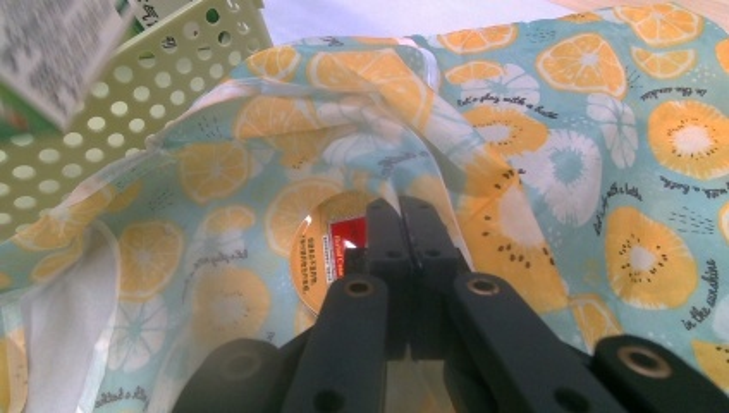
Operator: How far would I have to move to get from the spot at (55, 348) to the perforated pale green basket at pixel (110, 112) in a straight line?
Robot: They're about 13.6 centimetres apart.
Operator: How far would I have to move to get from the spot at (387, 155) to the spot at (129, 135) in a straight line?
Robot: They're about 16.3 centimetres apart.
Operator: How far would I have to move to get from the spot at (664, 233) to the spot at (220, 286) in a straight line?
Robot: They're about 23.0 centimetres apart.
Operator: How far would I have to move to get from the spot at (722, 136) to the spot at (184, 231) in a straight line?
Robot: They're about 30.4 centimetres apart.
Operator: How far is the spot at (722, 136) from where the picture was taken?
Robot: Maybe 19.6 centimetres.
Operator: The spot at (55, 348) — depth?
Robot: 20.8 centimetres or so.
